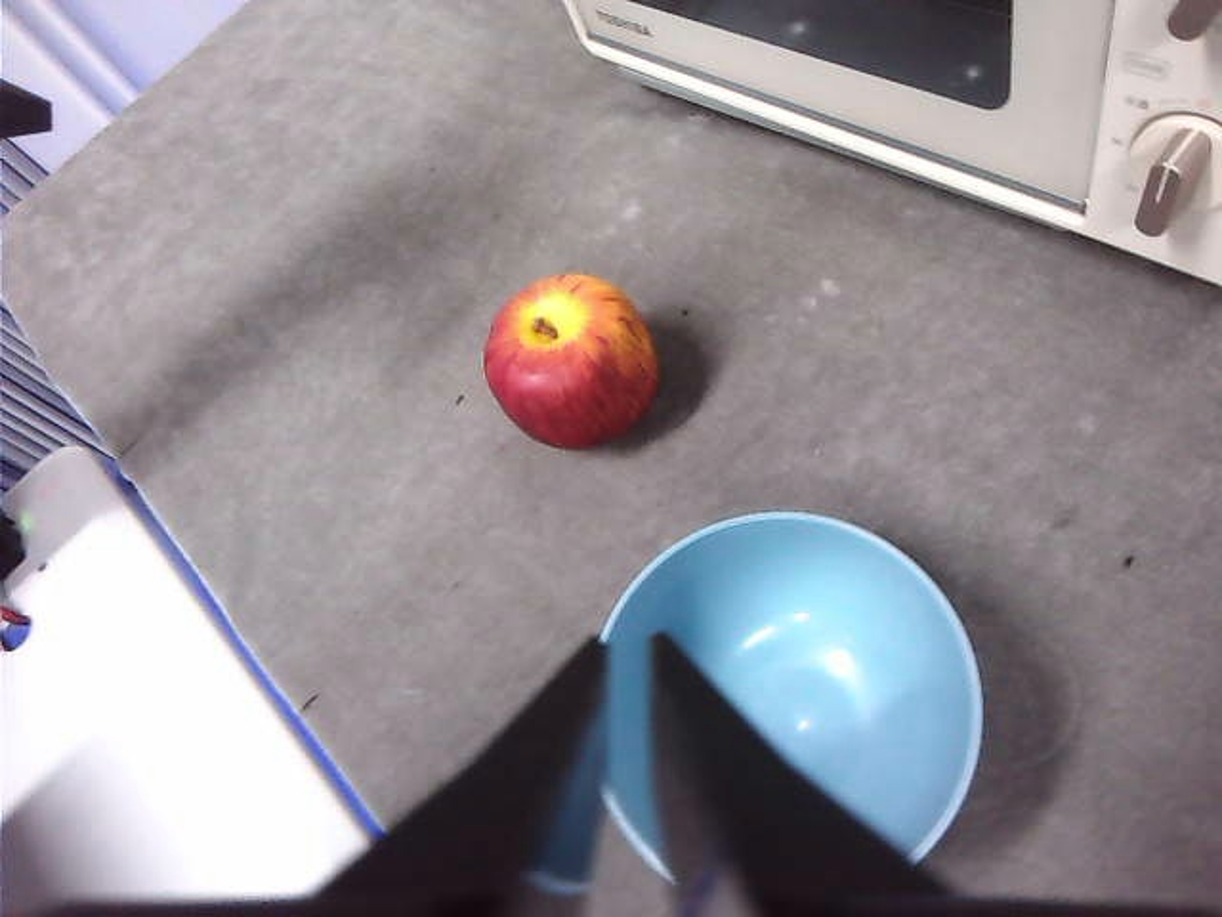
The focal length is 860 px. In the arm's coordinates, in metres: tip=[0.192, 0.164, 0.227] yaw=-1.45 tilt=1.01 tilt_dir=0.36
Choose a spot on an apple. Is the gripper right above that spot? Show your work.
Apple: pixel (573, 360)
Where the gripper would land: (843, 880)
Gap right in the image ≈ -0.072 m
Gap up in the image ≈ 0.184 m
Image right, in the arm's axes = (cos(yaw), sin(yaw)) = (cos(-1.45), sin(-1.45)) = (0.121, -0.993)
Image up, in the arm's axes = (-sin(yaw), cos(yaw)) = (0.993, 0.121)
Move = gap right · image right + gap up · image up = -0.072 · (0.121, -0.993) + 0.184 · (0.993, 0.121) = (0.174, 0.094) m
Goal = tip + move = (0.192, 0.164) + (0.174, 0.094) = (0.366, 0.258) m
Length of the move = √(0.174² + 0.094²) = 0.198 m
Lined up (within 0.02 m)? 0.198 ≥ 0.02, so no
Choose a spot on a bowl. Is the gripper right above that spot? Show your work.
Bowl: pixel (821, 669)
Where the gripper would land: (843, 880)
Gap right in the image ≈ 0.003 m
Gap up in the image ≈ 0.068 m
Image right, in the arm's axes = (cos(yaw), sin(yaw)) = (cos(-1.45), sin(-1.45)) = (0.121, -0.993)
Image up, in the arm's axes = (-sin(yaw), cos(yaw)) = (0.993, 0.121)
Move = gap right · image right + gap up · image up = 0.003 · (0.121, -0.993) + 0.068 · (0.993, 0.121) = (0.068, 0.005) m
Goal = tip + move = (0.192, 0.164) + (0.068, 0.005) = (0.260, 0.169) m
Length of the move = √(0.068² + 0.005²) = 0.068 m
Lined up (within 0.02 m)? 0.068 ≥ 0.02, so no
